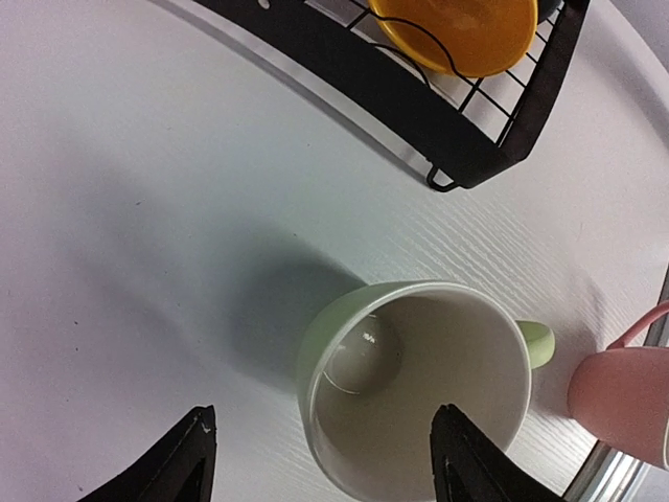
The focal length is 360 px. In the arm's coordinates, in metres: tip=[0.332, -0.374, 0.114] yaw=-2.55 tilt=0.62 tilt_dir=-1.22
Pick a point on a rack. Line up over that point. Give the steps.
Rack: pixel (475, 128)
Where the gripper would land: (321, 423)
Offset right in the image ≈ 0.073 m
Offset up in the image ≈ 0.112 m
Image right, in the arm's axes = (cos(yaw), sin(yaw)) = (cos(-2.55), sin(-2.55)) = (-0.830, -0.558)
Image up, in the arm's axes = (-sin(yaw), cos(yaw)) = (0.558, -0.830)
Move = offset right × image right + offset up × image up = 0.073 × (-0.830, -0.558) + 0.112 × (0.558, -0.830) = (0.002, -0.134) m
New position = tip + move = (0.332, -0.374) + (0.002, -0.134) = (0.334, -0.508) m
Distance to move = √(0.002² + (-0.134)²) = 0.134 m
Lined up to begin with (within 0.02 m)? 0.134 ≥ 0.02, so no
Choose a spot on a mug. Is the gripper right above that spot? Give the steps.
Mug: pixel (393, 350)
Where the gripper would land: (321, 423)
Offset right in the image ≈ 0.057 m
Offset up in the image ≈ 0.008 m
Image right, in the arm's axes = (cos(yaw), sin(yaw)) = (cos(-2.55), sin(-2.55)) = (-0.830, -0.558)
Image up, in the arm's axes = (-sin(yaw), cos(yaw)) = (0.558, -0.830)
Move = offset right × image right + offset up × image up = 0.057 × (-0.830, -0.558) + 0.008 × (0.558, -0.830) = (-0.043, -0.038) m
New position = tip + move = (0.332, -0.374) + (-0.043, -0.038) = (0.289, -0.412) m
Distance to move = √((-0.043)² + (-0.038)²) = 0.057 m
Lined up (within 0.02 m)? 0.057 ≥ 0.02, so no
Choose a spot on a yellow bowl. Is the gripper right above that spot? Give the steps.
Yellow bowl: pixel (486, 36)
Where the gripper would land: (321, 423)
Offset right in the image ≈ 0.104 m
Offset up in the image ≈ 0.187 m
Image right, in the arm's axes = (cos(yaw), sin(yaw)) = (cos(-2.55), sin(-2.55)) = (-0.830, -0.558)
Image up, in the arm's axes = (-sin(yaw), cos(yaw)) = (0.558, -0.830)
Move = offset right × image right + offset up × image up = 0.104 × (-0.830, -0.558) + 0.187 × (0.558, -0.830) = (0.018, -0.213) m
New position = tip + move = (0.332, -0.374) + (0.018, -0.213) = (0.350, -0.587) m
Distance to move = √(0.018² + (-0.213)²) = 0.214 m
Lined up (within 0.02 m)? 0.214 ≥ 0.02, so no
